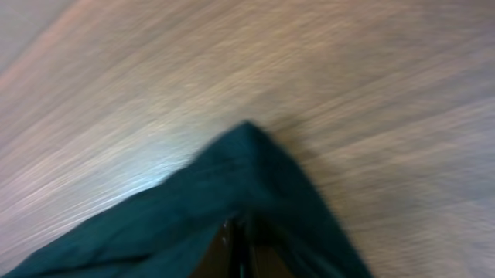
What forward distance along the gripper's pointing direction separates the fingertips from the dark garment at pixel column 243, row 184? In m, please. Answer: 0.057 m.
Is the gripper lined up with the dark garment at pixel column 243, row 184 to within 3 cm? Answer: Yep.
